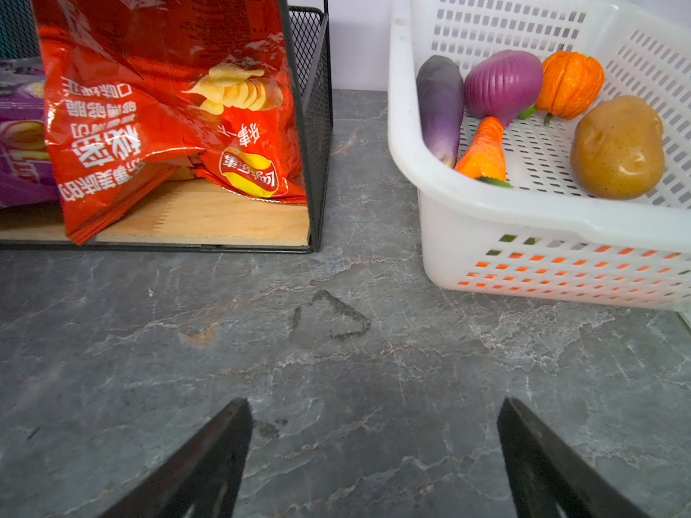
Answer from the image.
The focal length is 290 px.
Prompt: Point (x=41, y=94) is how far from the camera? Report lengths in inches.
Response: 8.0 in

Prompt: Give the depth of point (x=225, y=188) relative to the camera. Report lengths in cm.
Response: 20.3 cm

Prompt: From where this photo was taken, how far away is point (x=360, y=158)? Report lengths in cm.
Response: 27.9 cm

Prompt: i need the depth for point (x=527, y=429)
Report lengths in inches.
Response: 2.9 in

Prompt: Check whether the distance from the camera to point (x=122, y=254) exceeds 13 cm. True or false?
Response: true

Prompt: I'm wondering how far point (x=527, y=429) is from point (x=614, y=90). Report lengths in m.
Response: 0.367 m

